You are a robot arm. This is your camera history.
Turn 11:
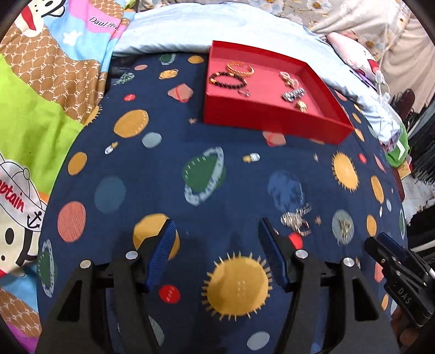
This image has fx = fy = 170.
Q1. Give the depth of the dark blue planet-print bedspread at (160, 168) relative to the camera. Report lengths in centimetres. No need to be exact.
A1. About 18cm.

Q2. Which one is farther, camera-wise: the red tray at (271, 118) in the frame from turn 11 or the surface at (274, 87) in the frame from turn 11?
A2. The surface at (274, 87) in the frame from turn 11.

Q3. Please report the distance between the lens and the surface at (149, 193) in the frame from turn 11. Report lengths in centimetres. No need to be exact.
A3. About 17cm.

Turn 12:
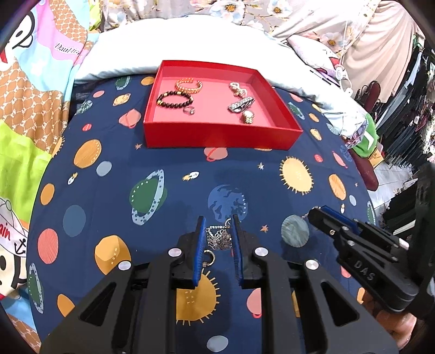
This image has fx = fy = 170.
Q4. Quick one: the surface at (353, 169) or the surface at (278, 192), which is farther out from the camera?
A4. The surface at (353, 169).

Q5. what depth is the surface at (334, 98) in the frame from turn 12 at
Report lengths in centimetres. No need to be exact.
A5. About 49cm.

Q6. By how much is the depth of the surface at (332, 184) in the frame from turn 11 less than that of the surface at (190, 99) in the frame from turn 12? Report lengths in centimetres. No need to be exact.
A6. 9cm.

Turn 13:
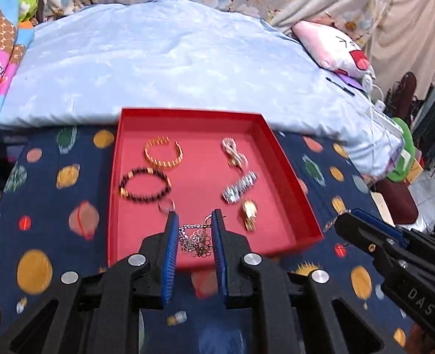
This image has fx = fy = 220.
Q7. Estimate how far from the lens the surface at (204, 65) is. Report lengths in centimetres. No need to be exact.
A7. About 49cm.

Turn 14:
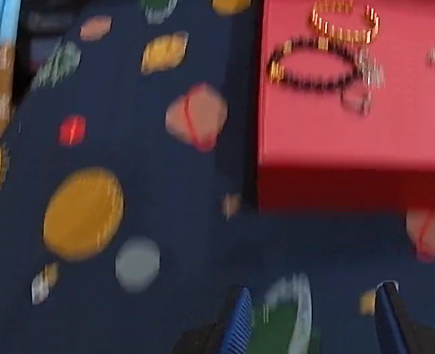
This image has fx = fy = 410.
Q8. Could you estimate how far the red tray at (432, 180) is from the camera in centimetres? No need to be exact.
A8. About 18cm.

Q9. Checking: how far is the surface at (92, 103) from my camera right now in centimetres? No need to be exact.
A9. About 29cm.

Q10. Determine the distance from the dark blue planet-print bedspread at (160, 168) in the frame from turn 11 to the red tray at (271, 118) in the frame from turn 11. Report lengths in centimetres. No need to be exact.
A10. About 15cm.

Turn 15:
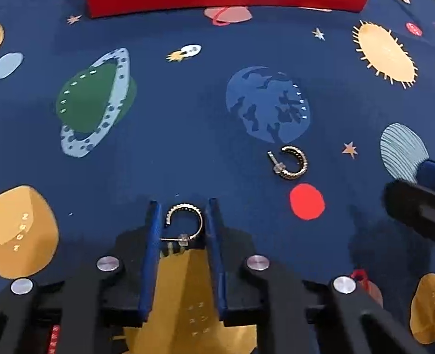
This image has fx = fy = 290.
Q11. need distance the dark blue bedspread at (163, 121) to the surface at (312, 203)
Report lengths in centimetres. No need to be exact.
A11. About 9cm.

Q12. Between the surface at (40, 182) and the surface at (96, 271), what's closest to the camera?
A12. The surface at (96, 271).

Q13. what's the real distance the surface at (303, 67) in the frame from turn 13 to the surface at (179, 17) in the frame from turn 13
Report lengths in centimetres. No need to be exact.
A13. About 54cm.

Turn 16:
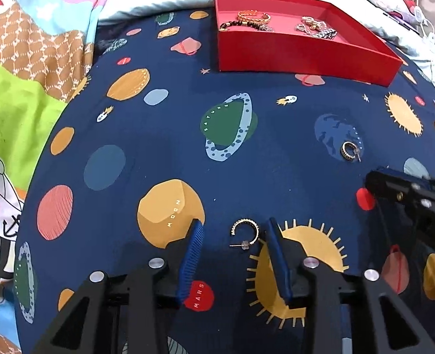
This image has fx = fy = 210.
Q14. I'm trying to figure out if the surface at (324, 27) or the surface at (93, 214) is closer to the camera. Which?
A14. The surface at (93, 214).

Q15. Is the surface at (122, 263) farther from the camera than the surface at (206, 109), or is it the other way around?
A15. The surface at (206, 109).

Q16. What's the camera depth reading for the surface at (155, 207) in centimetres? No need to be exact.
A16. About 13cm.

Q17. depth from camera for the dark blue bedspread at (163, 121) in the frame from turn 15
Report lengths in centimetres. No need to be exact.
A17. About 15cm.

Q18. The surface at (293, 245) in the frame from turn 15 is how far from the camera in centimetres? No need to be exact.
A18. About 13cm.

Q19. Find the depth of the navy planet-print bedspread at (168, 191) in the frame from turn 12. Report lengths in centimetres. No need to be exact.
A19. About 20cm.

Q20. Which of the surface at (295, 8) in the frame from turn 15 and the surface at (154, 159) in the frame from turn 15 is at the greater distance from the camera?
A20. The surface at (295, 8) in the frame from turn 15.

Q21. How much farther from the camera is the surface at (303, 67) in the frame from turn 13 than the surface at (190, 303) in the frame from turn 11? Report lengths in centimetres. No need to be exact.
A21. 62cm.

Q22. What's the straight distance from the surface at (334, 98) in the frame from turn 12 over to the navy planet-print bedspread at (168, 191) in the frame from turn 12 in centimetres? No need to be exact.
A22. About 68cm.

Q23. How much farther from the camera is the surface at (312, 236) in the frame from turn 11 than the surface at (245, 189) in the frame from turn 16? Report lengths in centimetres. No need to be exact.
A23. 3cm.

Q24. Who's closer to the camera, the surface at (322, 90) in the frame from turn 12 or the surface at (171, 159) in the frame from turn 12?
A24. The surface at (171, 159) in the frame from turn 12.

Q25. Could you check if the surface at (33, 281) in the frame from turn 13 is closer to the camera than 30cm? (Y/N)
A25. Y.

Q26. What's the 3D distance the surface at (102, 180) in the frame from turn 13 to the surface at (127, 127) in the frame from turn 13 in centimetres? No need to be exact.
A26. About 10cm.

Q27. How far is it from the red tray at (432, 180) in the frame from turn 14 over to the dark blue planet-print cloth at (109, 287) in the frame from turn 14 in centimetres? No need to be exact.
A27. About 17cm.

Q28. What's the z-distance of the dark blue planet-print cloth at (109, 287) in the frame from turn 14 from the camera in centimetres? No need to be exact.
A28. About 21cm.

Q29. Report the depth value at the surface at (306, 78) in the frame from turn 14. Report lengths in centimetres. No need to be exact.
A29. About 27cm.

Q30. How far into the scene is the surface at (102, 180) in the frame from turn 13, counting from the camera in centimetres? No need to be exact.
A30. About 28cm.

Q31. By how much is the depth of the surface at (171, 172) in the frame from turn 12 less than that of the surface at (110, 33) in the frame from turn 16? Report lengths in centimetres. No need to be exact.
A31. 13cm.

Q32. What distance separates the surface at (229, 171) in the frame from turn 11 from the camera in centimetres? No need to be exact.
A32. About 19cm.

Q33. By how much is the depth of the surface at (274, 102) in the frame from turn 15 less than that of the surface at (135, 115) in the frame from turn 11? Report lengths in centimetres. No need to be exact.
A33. 5cm.

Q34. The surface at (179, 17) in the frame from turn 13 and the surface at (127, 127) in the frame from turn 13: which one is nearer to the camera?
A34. The surface at (127, 127) in the frame from turn 13.

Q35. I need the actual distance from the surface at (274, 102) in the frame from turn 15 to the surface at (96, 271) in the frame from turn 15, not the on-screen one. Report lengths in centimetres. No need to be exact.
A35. About 13cm.

